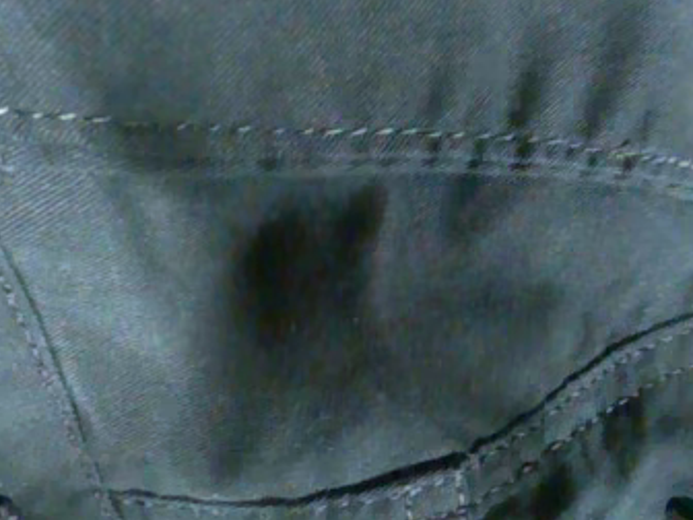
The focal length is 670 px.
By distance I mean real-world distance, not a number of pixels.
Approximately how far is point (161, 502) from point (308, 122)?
6.2 centimetres

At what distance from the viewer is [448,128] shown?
0.295ft

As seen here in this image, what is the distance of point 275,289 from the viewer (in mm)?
95

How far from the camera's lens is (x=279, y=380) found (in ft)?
0.328

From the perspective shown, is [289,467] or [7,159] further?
[289,467]

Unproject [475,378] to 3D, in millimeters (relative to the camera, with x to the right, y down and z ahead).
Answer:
(22, 20, 112)

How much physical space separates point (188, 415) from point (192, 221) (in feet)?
0.098

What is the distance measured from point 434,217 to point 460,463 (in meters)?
0.047

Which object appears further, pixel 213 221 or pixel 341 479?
pixel 341 479

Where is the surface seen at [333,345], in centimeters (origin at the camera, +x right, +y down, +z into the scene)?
(-0.2, 1.3, 10.2)

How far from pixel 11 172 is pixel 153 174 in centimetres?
1.6

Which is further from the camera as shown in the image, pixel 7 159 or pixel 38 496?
pixel 38 496

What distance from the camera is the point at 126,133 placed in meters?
0.078

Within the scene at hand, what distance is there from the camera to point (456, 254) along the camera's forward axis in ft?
0.331

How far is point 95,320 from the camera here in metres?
0.086

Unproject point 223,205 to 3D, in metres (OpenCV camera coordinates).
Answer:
(-0.016, -0.007, 0.087)

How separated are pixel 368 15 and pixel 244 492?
0.238 ft

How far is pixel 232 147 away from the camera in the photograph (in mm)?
82

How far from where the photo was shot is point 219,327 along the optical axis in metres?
0.093

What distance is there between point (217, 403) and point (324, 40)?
0.173ft

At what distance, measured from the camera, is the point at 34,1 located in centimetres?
6.8
